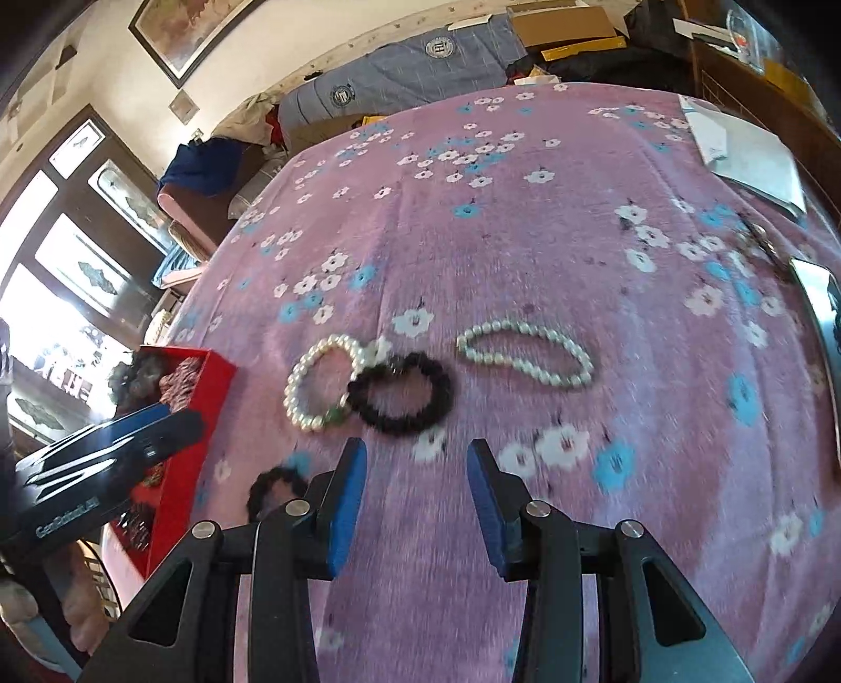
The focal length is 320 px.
Prompt: Depth estimate for the black scrunchie near (395, 366), please. In inches, please. Tell me briefly.
Response: Somewhere near 7.7 inches.

Prompt: The red tray — depth in inches? Tell me briefly.
Response: Maybe 7.8 inches.

Prompt: How far should the jaws open to grab the black scrunchie near (395, 366) in inches? Tell me briefly.
Response: 2.3 inches, roughly.

